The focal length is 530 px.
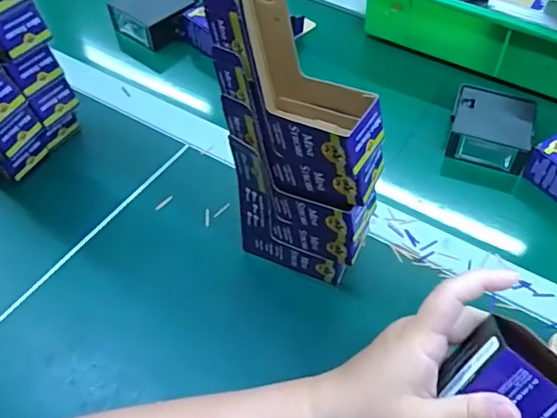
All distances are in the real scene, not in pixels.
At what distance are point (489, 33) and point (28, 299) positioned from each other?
0.553m

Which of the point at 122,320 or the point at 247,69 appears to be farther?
the point at 122,320

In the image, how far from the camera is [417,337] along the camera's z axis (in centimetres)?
30.3

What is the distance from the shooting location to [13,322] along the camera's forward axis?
1.574 ft

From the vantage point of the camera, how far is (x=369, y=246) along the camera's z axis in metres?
0.509

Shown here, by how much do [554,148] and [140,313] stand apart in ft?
1.424

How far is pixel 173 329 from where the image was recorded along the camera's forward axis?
48.3 centimetres

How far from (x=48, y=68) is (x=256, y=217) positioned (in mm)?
255

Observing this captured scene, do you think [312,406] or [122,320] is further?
[122,320]

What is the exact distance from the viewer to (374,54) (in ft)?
2.424

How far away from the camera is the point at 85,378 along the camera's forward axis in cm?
44.9

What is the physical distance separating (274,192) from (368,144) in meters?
0.097

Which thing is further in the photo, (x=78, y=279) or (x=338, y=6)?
(x=338, y=6)

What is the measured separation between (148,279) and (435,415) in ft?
0.968

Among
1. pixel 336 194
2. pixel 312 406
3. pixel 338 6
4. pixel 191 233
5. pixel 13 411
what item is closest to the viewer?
pixel 312 406

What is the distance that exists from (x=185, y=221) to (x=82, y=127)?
0.565 feet

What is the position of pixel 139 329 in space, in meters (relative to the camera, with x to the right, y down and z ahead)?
(-0.115, 0.100, 0.479)

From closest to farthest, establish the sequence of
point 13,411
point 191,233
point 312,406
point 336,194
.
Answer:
1. point 312,406
2. point 336,194
3. point 13,411
4. point 191,233

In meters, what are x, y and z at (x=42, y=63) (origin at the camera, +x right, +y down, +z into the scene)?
(-0.220, -0.139, 0.520)

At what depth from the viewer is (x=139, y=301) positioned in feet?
1.616

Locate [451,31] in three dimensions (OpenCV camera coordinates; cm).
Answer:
(21.6, -22.2, 63.0)

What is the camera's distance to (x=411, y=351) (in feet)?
0.987

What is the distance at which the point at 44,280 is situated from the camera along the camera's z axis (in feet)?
1.641
